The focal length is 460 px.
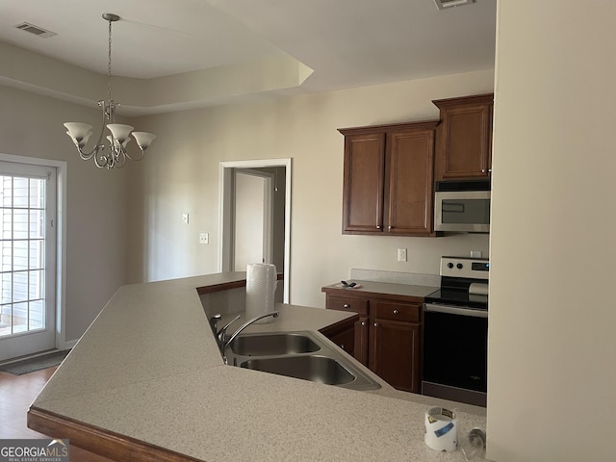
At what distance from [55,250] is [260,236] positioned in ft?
8.00

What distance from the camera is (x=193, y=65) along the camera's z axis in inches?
183

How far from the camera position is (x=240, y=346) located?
2.29 m

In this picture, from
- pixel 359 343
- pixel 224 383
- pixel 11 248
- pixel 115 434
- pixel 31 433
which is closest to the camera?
pixel 115 434

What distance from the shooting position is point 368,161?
3.89 metres

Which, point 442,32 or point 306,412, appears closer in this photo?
point 306,412

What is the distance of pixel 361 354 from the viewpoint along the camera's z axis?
3660 millimetres

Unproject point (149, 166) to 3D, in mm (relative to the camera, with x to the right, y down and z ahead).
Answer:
(-1905, -782, 5555)

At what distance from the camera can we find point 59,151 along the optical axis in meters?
4.84

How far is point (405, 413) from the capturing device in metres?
1.07

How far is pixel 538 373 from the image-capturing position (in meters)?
0.81

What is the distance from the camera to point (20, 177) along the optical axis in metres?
4.58

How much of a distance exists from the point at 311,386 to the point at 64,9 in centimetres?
349

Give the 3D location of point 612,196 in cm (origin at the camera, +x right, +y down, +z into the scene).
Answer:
(50, -6, 75)

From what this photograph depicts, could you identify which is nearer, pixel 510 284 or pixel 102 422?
pixel 510 284

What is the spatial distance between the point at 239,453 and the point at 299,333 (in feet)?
4.64

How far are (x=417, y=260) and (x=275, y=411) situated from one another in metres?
3.12

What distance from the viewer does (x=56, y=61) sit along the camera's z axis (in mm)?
4527

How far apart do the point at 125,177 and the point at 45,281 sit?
1541 millimetres

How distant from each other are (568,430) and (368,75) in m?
3.52

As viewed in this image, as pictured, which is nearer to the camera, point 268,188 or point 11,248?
point 11,248

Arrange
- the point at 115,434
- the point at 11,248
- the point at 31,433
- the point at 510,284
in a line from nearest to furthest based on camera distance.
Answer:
the point at 510,284 < the point at 115,434 < the point at 31,433 < the point at 11,248

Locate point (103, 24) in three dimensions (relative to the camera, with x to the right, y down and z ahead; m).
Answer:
(-1.62, -1.64, 3.66)
